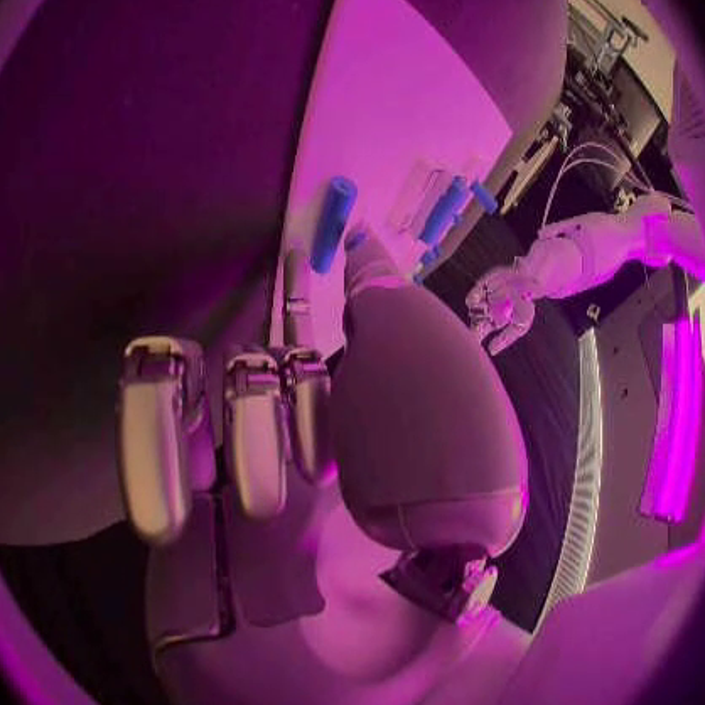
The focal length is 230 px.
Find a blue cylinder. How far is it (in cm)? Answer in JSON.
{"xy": [339, 198], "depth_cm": 10.8}
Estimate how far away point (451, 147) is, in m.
0.17
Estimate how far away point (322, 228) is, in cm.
12.5
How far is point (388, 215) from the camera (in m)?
0.19
